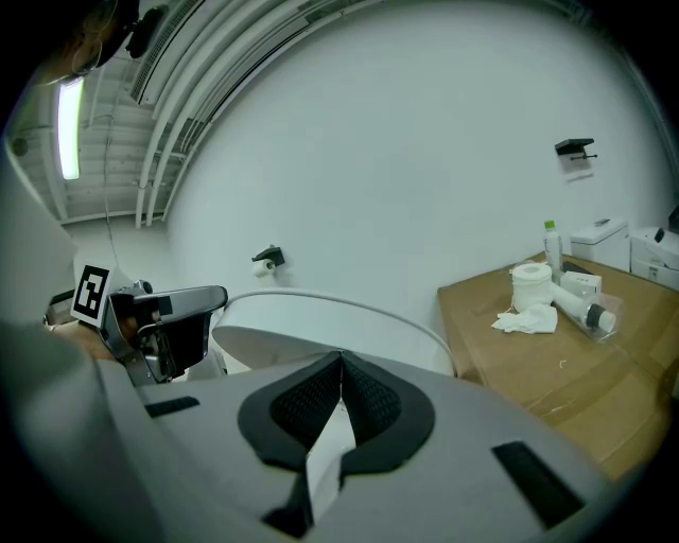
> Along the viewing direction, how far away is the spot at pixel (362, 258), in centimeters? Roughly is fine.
About 72 cm.
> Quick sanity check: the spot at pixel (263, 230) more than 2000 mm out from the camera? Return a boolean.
False
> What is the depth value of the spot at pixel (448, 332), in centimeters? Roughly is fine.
It's 49 cm away.
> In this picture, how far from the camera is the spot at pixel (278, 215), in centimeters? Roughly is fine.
Depth: 84 cm.
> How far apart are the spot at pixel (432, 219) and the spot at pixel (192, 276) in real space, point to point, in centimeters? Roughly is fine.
It's about 235 cm.
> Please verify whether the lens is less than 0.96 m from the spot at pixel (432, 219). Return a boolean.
True
